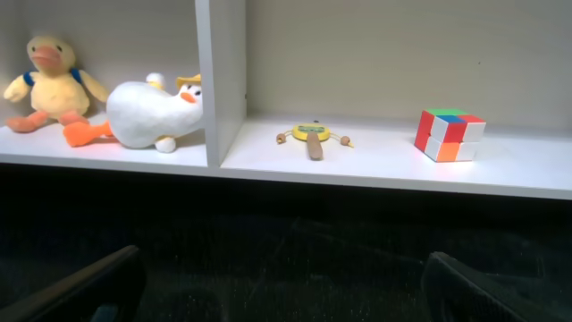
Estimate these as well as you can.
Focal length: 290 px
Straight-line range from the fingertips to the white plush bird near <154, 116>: 271mm.
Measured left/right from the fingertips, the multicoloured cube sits 184mm right.
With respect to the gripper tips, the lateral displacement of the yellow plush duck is 307mm left.
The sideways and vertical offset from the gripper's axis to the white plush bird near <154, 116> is 146mm left and 31mm down.
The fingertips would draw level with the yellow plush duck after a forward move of 304mm.
